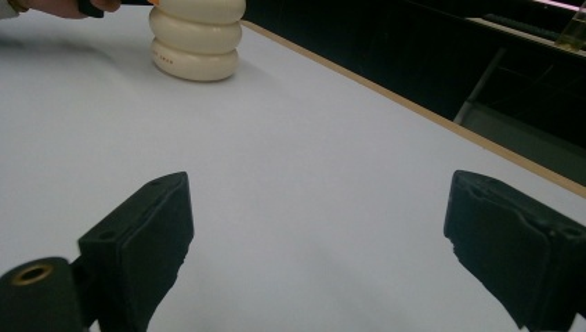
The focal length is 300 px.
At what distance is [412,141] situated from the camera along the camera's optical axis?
354 mm

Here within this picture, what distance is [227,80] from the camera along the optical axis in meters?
0.371

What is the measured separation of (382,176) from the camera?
11.03 inches

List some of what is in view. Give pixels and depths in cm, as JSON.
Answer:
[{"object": "cup", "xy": [196, 42], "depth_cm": 31.9}]

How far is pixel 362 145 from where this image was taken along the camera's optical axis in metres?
0.318

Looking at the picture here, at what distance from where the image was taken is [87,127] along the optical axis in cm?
24.0

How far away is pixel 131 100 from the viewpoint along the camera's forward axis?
11.29 inches

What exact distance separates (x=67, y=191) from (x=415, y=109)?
47.6cm

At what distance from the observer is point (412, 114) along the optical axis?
1.398 feet

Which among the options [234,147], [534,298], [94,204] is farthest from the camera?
[234,147]

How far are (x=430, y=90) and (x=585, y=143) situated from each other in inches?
27.86

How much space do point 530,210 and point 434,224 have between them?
0.610 ft

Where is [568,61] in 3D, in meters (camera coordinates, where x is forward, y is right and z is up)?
(0.866, 0.800, 0.302)

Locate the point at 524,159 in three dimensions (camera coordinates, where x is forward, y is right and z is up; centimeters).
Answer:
(43.3, 33.7, 0.9)

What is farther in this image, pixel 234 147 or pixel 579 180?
pixel 579 180

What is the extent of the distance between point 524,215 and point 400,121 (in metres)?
0.346

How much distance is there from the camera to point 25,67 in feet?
0.949
